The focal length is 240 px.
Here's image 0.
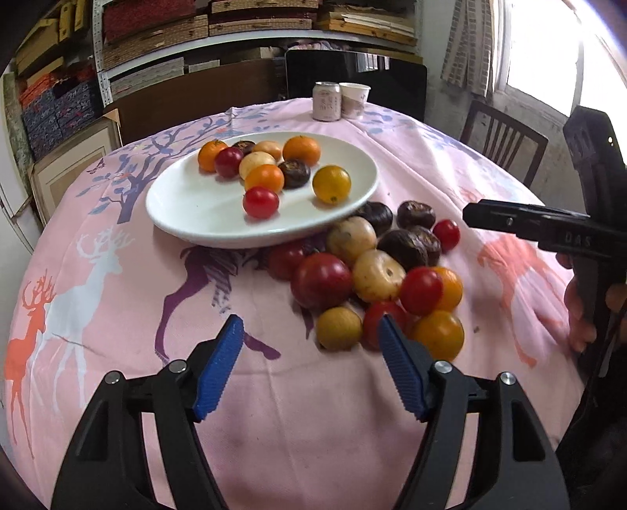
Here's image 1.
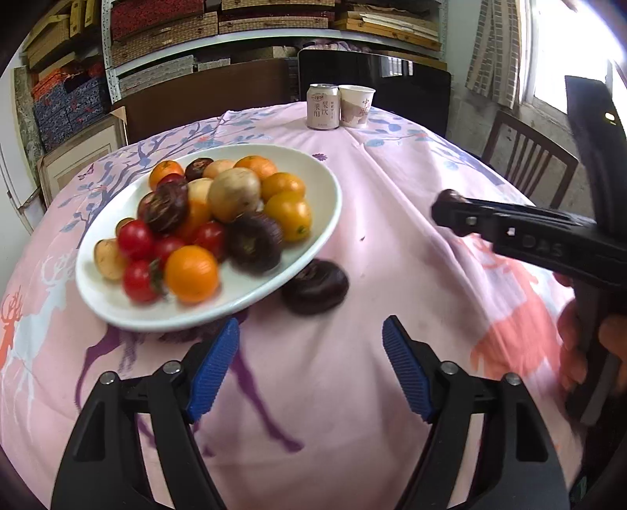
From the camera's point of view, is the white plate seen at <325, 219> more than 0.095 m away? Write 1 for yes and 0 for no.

1

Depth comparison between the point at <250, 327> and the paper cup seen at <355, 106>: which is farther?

Comparing how far the point at <250, 327> and the paper cup seen at <355, 106> are from the camera, the farther is the paper cup seen at <355, 106>.

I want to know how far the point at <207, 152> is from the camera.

In this image, the depth of the point at <207, 152> is roughly 0.274 m.

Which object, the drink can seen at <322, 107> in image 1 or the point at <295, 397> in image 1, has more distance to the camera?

Looking at the drink can seen at <322, 107> in image 1 and the point at <295, 397> in image 1, the one further back is the drink can seen at <322, 107> in image 1.

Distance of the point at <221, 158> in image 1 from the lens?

From the lens, the point at <221, 158> in image 1 is about 0.273 m away.

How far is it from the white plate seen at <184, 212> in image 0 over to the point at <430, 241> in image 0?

The Euclidean distance from the white plate seen at <184, 212> in image 0 to the point at <430, 241> in image 0 measures 0.241 m.

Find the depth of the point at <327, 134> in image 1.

The z-distance from the camera to the point at <327, 134> in image 1 is 0.394 m.

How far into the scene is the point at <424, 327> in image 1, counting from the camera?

Measured from the camera, the point at <424, 327> in image 1 is 0.146 m away.

